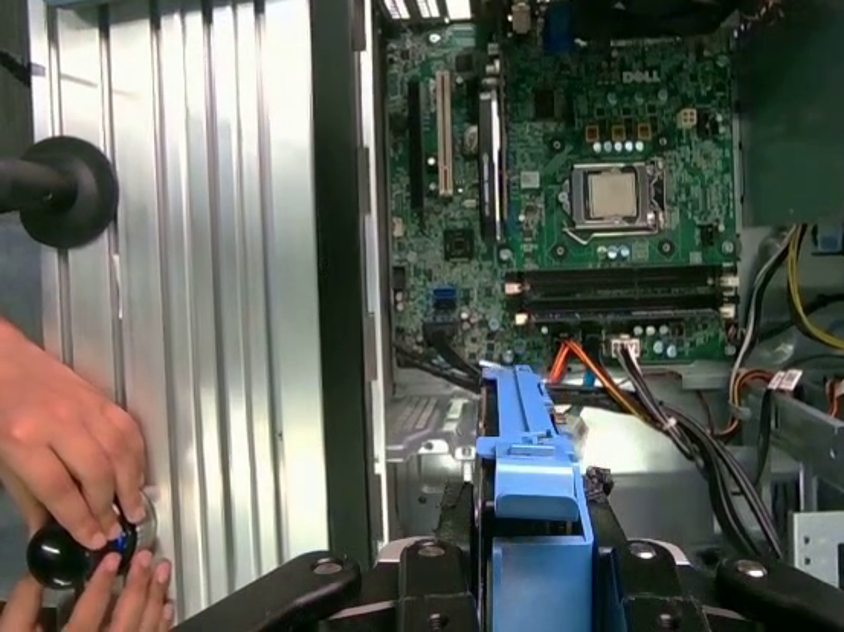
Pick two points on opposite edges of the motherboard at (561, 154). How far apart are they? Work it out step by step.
Physical span ≈ 19.8 cm
Edges: (560, 54), (564, 335)
Span in pixels = √((564 - 560)² + (335 - 54)²) = 281 px
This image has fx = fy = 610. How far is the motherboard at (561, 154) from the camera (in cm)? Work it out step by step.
Depth = focal length × physical span / span in pixels = 610 × 19.8 / 281 = 43.0 cm
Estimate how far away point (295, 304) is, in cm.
44.9
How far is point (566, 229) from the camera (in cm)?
42.2
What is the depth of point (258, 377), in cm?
45.1
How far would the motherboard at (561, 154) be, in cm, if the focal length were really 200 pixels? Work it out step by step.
Depth = focal length × physical span / span in pixels = 200 × 19.8 / 281 = 14.1 cm
